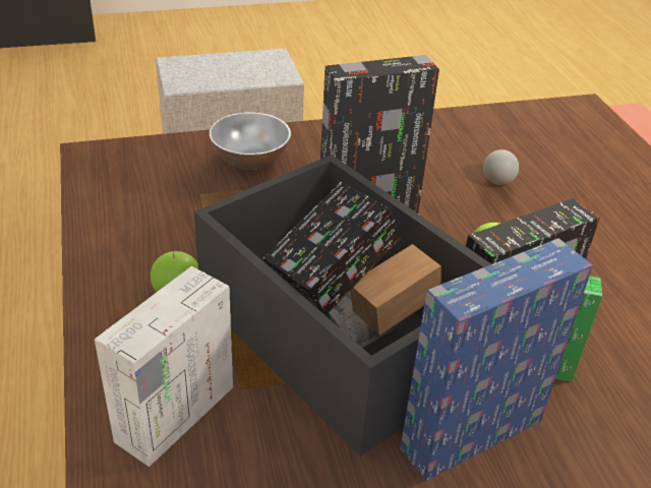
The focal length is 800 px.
The distance between the lens and the box @ (334,246) is 3.5 ft.
Looking at the spot at (236,295) and the bowl @ (249,139), the one further back is the bowl @ (249,139).
The distance of the box @ (334,246) from the bowl @ (249,139) is about 2.0 ft.
